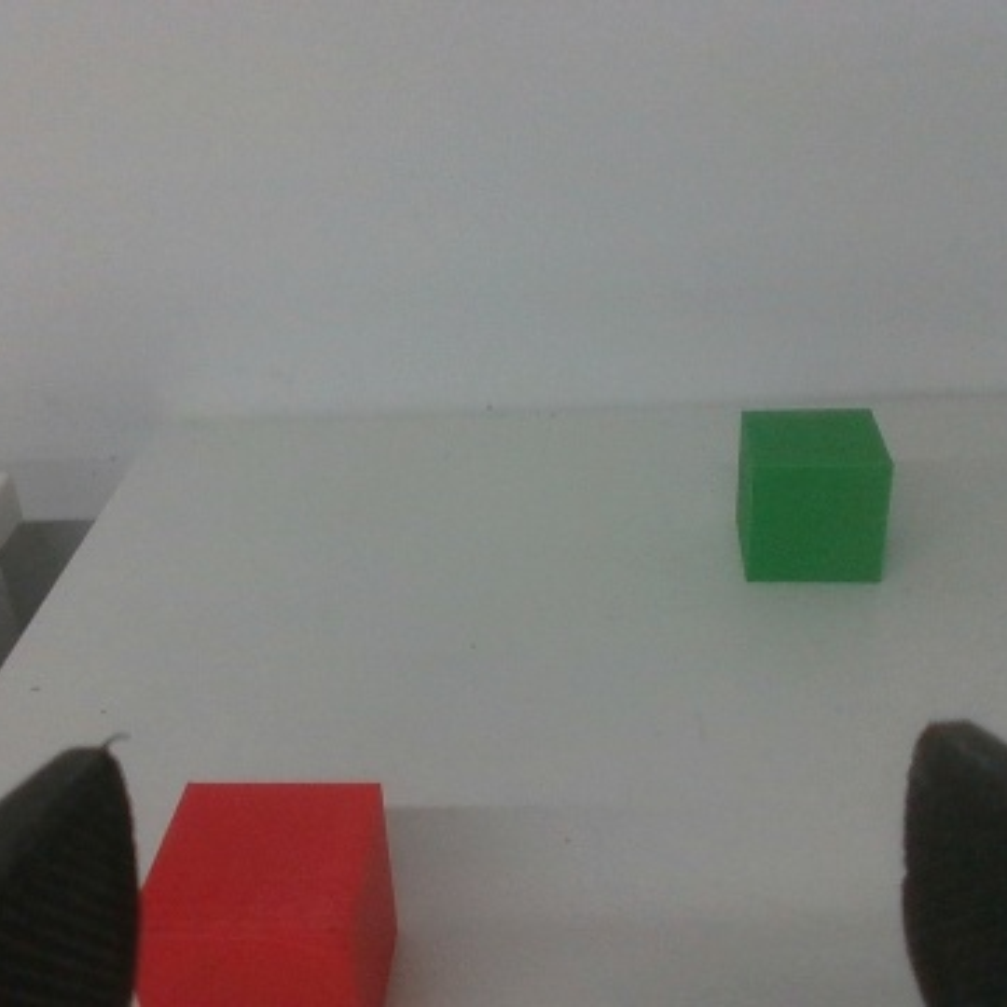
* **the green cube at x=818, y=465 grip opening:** 5.4 cm
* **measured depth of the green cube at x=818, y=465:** 46.3 cm
